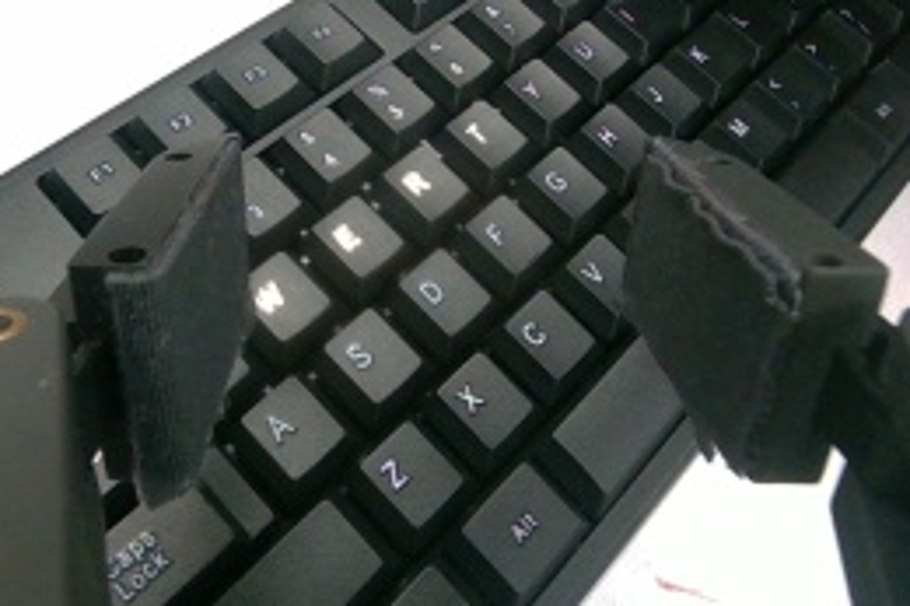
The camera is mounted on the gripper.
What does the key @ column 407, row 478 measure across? I'd estimate 1.6 centimeters.
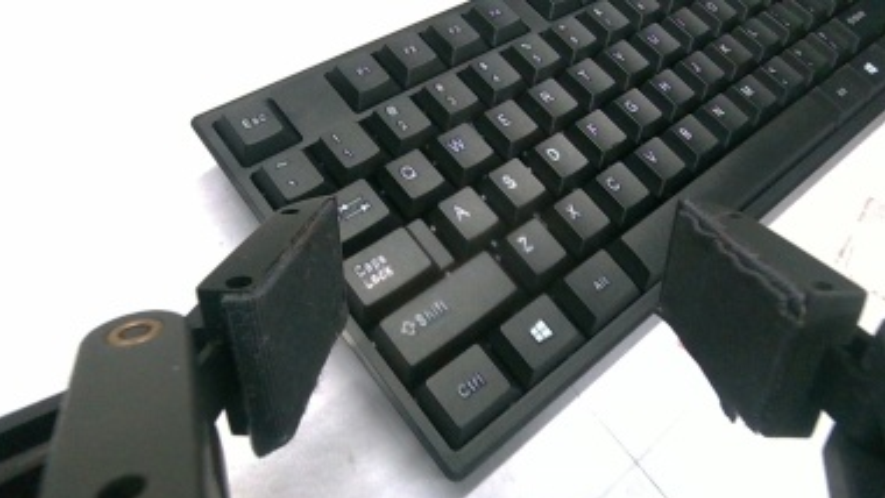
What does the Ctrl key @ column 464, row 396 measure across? I'd estimate 2.0 centimeters.
